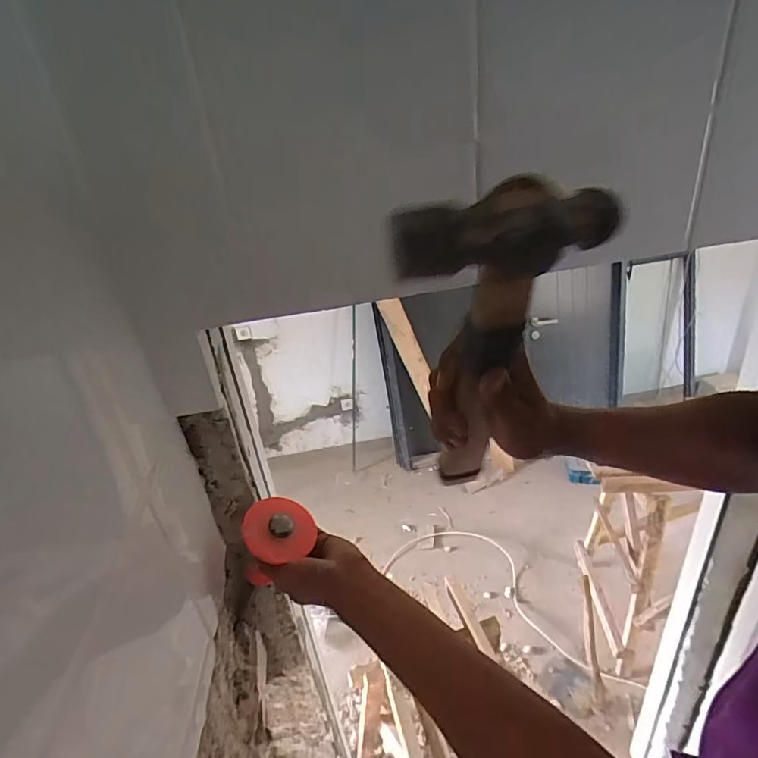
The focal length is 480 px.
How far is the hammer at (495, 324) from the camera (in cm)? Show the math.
Edge pixels: (475, 202), (475, 477)
True size parallel to the image plane ~ 18.6 cm
Size in pixels = 477 - 202 = 275 px
Depth = focal length * true size / size in pixels = 480 * 18.6 / 275 = 32.5 cm
